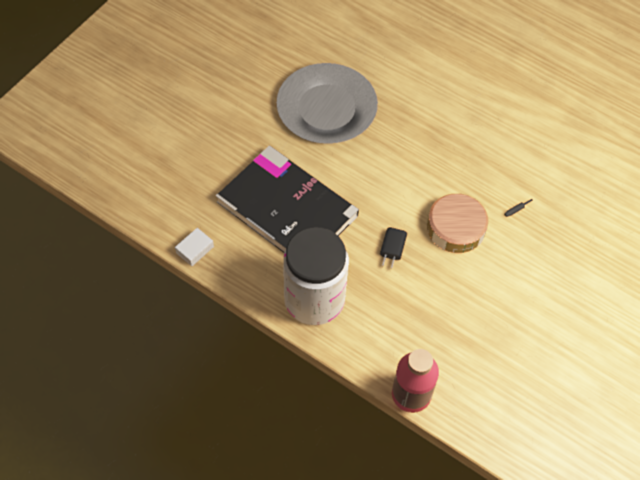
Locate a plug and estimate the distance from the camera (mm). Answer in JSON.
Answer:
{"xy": [393, 244], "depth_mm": 1416}

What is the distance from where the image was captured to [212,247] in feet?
4.67

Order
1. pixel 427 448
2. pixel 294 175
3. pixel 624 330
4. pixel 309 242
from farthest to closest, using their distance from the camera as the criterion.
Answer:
pixel 427 448
pixel 294 175
pixel 624 330
pixel 309 242

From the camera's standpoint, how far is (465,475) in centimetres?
207.1

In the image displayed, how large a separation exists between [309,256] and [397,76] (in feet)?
1.47

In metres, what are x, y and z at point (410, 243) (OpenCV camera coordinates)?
(0.131, 0.005, 1.437)

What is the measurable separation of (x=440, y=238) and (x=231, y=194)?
309 millimetres

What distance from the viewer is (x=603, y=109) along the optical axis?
1.57m

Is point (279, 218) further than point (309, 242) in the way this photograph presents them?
Yes

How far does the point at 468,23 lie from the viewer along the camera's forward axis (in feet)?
5.41

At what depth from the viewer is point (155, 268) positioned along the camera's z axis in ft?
7.55

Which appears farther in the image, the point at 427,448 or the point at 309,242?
the point at 427,448

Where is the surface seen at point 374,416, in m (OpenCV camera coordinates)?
(0.117, 0.378, 2.132)

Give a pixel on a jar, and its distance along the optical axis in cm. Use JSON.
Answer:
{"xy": [315, 275], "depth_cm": 125.6}

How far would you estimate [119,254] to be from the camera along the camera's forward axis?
2317 mm

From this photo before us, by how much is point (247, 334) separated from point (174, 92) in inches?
31.28

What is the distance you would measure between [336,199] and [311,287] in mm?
220

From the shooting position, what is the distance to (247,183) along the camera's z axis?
146.1 cm

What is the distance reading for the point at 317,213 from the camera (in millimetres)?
1437
